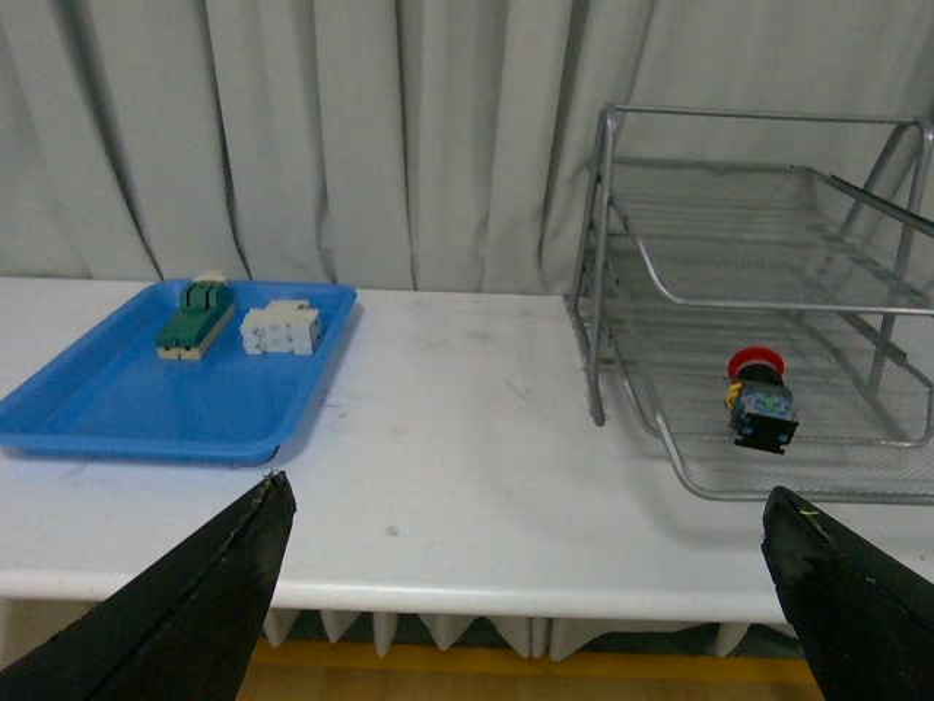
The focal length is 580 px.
What's the camera's distance to the rack seen at (682,300)?
About 40.8 centimeters from the camera.
so is the rack seen at (682,300) left of the tool tip or what
No
